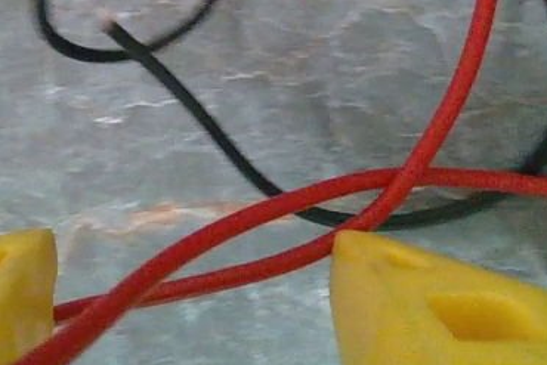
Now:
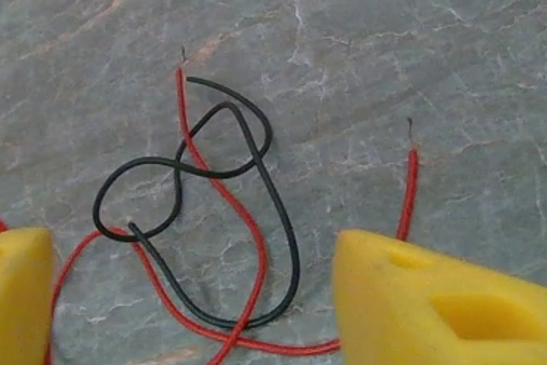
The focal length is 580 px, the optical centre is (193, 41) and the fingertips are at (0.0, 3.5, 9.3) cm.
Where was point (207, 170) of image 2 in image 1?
out of view
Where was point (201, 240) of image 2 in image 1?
out of view
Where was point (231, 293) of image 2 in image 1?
[357, 118]
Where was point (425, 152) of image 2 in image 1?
out of view
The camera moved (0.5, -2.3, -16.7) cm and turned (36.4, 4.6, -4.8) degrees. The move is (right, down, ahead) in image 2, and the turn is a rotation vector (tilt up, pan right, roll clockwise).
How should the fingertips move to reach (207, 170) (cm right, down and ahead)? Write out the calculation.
Match in image 1: out of view, so can't triangulate
Estimated depth ≈ 28.8 cm
Right of the camera = (x - centre x) · depth / focal length = (207 - 193) · 28.8 / 580 = 0.7 cm
Down from the camera = (y - centre y) · depth / focal length = (170 - 41) · 28.8 / 580 = 6.4 cm
Offset = (right, down, depth) - fingertips = (0.7, 6.4, 28.8) - (0.0, 3.5, 9.3) = (0.7, 2.9, 19.5) cm
Would the fingertips close on that exact spot? no
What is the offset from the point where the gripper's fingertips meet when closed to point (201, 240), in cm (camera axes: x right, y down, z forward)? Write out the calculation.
Match in image 1: out of view, so can't triangulate
Estimated depth ≈ 28.1 cm
Right of the camera = (x - centre x) · depth / focal length = (201 - 193) · 28.1 / 580 = 0.4 cm
Down from the camera = (y - centre y) · depth / focal length = (240 - 41) · 28.1 / 580 = 9.6 cm
Offset = (right, down, depth) - fingertips = (0.4, 9.6, 28.1) - (0.0, 3.5, 9.3) = (0.4, 6.1, 18.8) cm
Would the fingertips close on that exact spot? no
